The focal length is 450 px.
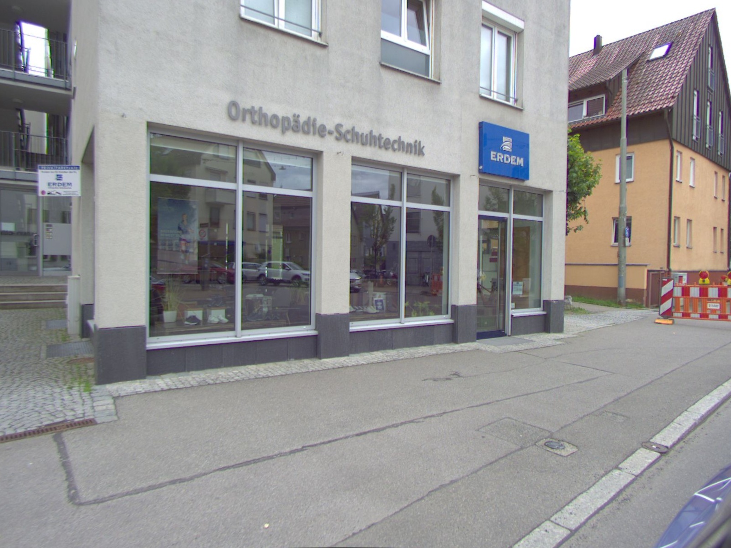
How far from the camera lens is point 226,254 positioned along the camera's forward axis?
38.7 feet

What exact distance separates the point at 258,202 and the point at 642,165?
17.2 metres

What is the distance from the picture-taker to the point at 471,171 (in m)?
8.34

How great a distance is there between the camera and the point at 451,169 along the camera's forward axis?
26.4 feet

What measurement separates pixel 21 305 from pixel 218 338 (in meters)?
7.54

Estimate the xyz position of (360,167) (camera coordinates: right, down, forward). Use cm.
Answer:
(-8, -163, 722)

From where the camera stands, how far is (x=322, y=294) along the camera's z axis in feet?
21.7

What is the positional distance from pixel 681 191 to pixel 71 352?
22947mm

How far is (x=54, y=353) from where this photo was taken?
6211mm

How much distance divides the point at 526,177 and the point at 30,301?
11398 mm

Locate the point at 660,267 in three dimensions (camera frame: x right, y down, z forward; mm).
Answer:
(12371, -256, 19627)

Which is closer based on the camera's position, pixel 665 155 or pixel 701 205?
pixel 665 155

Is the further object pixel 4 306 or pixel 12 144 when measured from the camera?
pixel 12 144

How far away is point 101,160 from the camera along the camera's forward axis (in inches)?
190

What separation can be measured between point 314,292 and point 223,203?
6374mm

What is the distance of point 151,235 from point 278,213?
7.69 metres

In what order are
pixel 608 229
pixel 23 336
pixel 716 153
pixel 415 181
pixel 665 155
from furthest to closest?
pixel 716 153, pixel 608 229, pixel 665 155, pixel 415 181, pixel 23 336

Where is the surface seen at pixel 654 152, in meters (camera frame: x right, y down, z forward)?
(12.28, -4.97, 19.87)

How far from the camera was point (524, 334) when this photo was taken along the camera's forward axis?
9380mm

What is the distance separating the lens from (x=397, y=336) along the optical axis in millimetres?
7578

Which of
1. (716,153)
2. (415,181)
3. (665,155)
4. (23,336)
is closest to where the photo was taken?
(23,336)

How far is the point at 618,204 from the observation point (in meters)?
20.9

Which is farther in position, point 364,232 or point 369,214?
point 364,232
